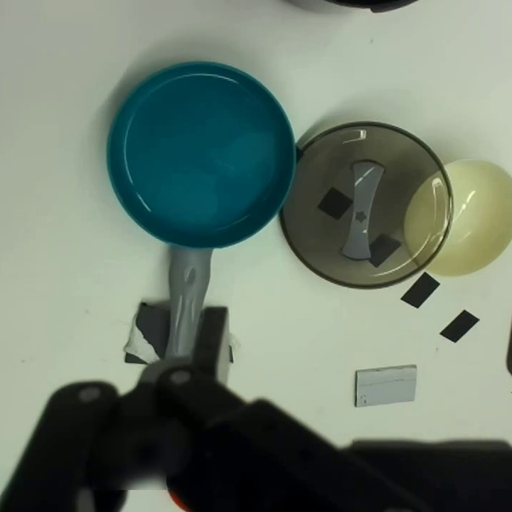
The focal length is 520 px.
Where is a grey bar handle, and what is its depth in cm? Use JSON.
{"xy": [365, 169], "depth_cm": 35.1}
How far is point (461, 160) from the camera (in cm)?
34.9
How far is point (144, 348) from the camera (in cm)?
38.1
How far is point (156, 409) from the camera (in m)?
0.11
